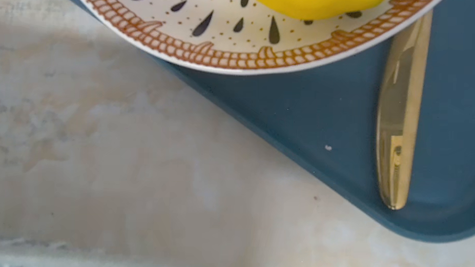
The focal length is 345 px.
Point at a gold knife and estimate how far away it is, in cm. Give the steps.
Pixel: (400, 113)
Edge pixels: (378, 106), (419, 111)
Span in pixels = √((419 - 378)² + (111 - 106)²) = 41 px
True span ≈ 1.8 cm
Distance from the camera = focal length · true span / span in pixels = 345 · 1.8 / 41 = 15.1 cm
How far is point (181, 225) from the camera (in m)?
0.171
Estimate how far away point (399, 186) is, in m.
0.148
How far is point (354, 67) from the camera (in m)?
0.161
